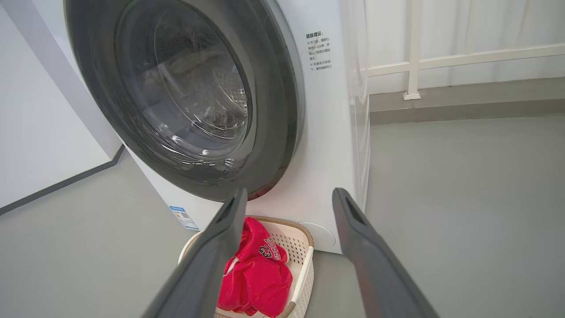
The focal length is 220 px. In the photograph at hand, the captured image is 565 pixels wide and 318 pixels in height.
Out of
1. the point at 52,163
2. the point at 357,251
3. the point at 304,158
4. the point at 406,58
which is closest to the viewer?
the point at 357,251

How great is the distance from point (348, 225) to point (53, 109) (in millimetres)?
2166

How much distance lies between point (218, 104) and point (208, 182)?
0.17 meters

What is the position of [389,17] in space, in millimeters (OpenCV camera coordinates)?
(523, -775, 1021)

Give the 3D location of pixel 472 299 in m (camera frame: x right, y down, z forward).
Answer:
(0.397, 0.253, 0.430)

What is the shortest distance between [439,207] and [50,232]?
5.815ft

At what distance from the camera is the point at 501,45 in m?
0.92

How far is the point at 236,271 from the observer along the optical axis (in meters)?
0.49

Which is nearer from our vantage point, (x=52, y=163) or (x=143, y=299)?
(x=143, y=299)

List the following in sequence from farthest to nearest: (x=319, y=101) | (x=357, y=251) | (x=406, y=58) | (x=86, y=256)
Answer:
(x=406, y=58) > (x=86, y=256) > (x=319, y=101) > (x=357, y=251)

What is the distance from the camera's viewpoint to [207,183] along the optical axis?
1.652 feet

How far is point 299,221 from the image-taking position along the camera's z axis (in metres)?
0.53

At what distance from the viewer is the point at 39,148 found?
1524 millimetres

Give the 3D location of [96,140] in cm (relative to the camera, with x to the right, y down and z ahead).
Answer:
(-140.2, -28.3, 160.8)

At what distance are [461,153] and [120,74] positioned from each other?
3.561 ft

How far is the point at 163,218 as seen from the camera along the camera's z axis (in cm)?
94.2

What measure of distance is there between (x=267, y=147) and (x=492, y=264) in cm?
57.1

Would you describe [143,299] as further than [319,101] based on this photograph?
Yes

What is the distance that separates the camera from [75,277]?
77.8cm

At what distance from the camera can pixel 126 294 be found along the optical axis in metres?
0.66

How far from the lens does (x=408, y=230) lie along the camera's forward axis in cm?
59.7

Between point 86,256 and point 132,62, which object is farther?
point 86,256

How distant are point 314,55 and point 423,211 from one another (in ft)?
1.88
